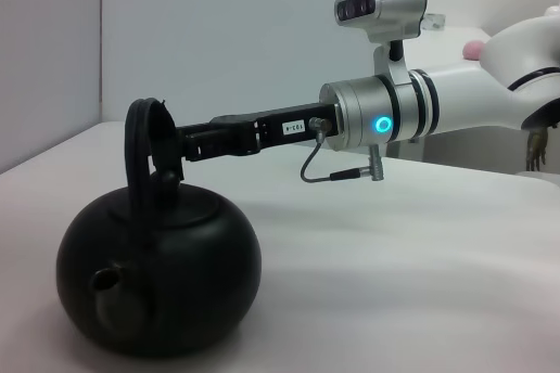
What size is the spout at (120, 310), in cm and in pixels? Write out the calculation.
Real size ≈ 4.3 cm
Edges: (94, 275), (138, 334)
Apparent size = √((138 − 94)² + (334 − 275)²) = 74 px
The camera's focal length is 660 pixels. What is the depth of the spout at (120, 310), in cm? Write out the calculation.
Distance from the camera = focal length × real size / apparent size = 660 × 4.3 / 74 = 38.4 cm
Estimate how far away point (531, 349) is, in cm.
45.8
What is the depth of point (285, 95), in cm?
88.1
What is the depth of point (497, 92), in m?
0.521
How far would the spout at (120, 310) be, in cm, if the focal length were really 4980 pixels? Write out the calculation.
Distance from the camera = focal length × real size / apparent size = 4980 × 4.3 / 74 = 289.4 cm
